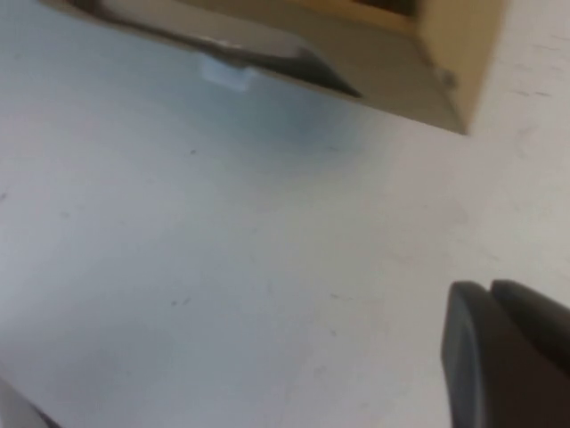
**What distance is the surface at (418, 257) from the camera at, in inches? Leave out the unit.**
14.5

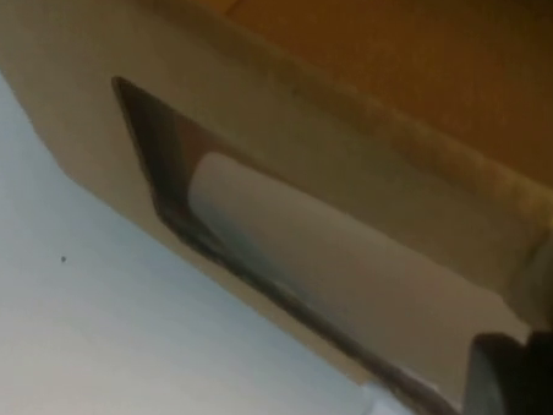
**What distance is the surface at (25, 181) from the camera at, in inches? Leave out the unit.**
16.9

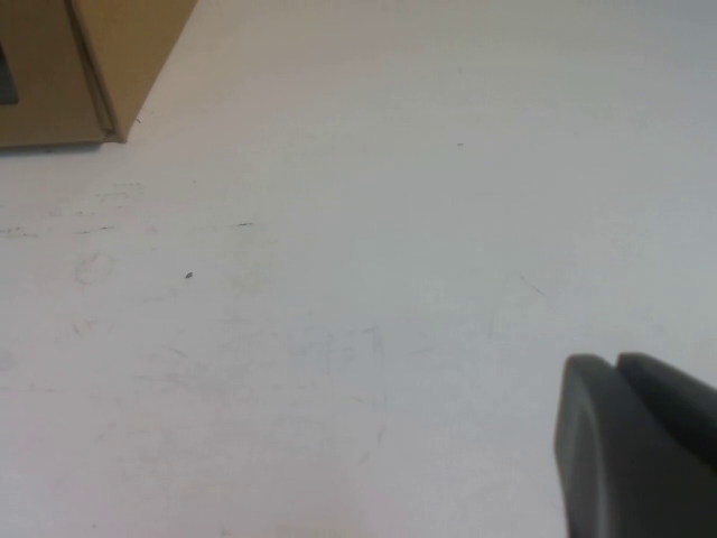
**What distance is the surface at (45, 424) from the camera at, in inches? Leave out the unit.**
11.0

